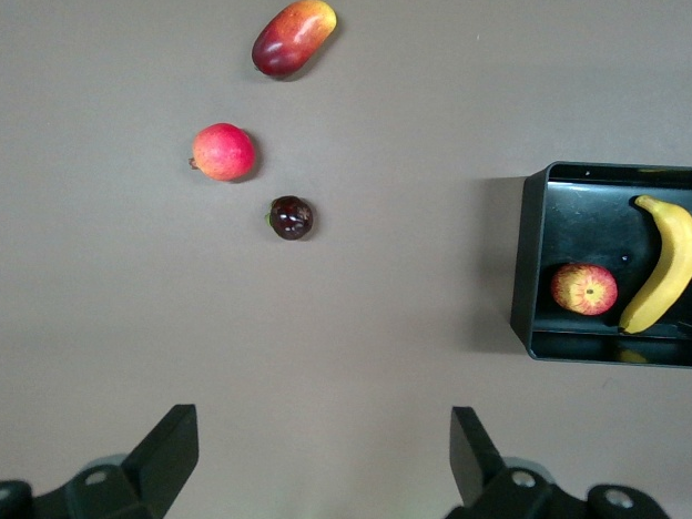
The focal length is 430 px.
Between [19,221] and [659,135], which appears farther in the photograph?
[19,221]

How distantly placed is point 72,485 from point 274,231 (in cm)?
49.9

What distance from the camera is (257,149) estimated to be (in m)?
0.62

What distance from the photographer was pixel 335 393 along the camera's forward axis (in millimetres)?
655

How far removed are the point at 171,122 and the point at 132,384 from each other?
407 mm

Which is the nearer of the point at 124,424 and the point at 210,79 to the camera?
the point at 210,79

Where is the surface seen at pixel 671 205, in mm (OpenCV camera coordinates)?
(433, -72, 563)

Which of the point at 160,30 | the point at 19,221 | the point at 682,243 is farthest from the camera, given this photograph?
the point at 19,221

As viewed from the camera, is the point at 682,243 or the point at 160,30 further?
the point at 160,30

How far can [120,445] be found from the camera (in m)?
0.69

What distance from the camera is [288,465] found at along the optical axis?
67.6 centimetres

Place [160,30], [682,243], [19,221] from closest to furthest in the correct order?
1. [682,243]
2. [160,30]
3. [19,221]

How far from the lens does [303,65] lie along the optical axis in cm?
59.8

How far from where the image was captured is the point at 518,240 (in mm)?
609

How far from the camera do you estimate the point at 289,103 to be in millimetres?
606

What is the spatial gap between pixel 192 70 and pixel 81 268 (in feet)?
1.12

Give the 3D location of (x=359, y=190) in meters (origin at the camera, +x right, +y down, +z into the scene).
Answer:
(0.020, -0.098, 0.613)

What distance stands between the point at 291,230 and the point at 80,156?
343mm

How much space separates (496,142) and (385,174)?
15.9 centimetres

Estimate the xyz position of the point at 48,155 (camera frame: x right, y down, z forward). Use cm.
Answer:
(-44.1, -15.4, 63.9)

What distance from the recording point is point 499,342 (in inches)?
24.77

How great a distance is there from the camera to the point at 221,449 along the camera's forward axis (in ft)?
2.23

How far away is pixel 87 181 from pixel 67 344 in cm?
25.8
